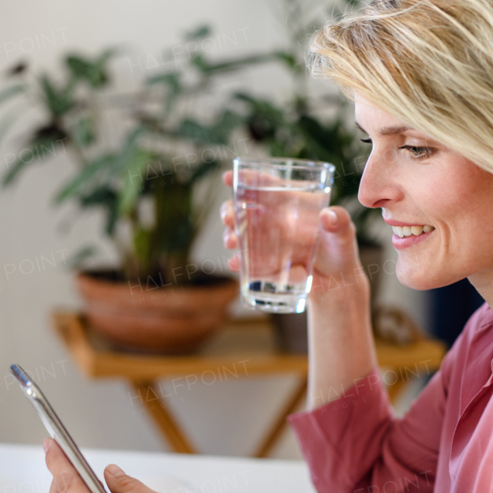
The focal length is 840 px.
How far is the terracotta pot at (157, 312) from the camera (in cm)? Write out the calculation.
Opposite edges: (77, 287), (238, 289)
Physical size ≈ 35.7 cm
Apparent size = √((238 - 77)² + (289 - 287)²) = 161 px
Depth = focal length × physical size / apparent size = 840 × 35.7 / 161 = 186.3 cm
